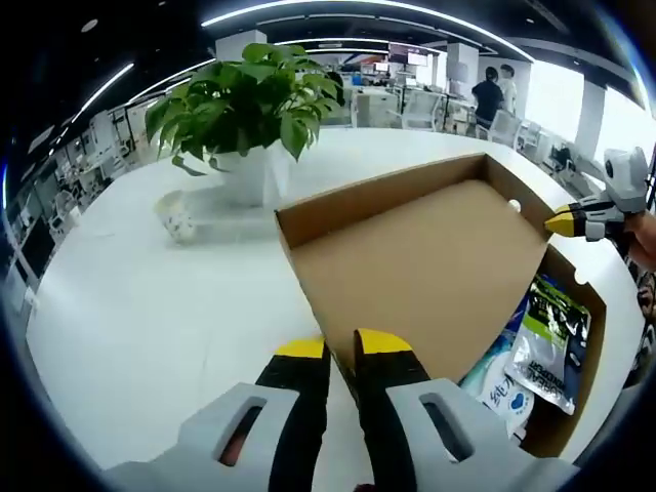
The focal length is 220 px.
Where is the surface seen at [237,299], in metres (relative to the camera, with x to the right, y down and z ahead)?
(-0.130, 0.080, 0.255)

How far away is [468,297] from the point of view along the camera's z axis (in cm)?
14.7

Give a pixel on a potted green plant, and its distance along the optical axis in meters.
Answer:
(246, 103), 0.255 meters

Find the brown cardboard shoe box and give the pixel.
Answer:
[591,338]

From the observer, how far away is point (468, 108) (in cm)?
282.2

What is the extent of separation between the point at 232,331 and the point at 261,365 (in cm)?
5.8

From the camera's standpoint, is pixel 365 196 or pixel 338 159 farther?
pixel 338 159

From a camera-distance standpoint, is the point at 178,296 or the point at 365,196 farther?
the point at 178,296

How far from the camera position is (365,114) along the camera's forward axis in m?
2.62

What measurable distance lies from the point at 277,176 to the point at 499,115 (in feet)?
10.97

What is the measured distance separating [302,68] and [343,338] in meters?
0.42

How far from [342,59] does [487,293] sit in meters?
6.53

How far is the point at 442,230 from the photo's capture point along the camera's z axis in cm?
18.9

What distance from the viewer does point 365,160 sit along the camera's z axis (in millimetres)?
566

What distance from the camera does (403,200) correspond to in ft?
0.68

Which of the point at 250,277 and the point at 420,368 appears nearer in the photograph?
the point at 420,368

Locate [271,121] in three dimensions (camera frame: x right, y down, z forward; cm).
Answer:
(-10.3, -18.1, 29.3)

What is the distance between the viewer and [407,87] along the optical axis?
2.47 metres

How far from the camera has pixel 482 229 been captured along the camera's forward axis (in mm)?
193
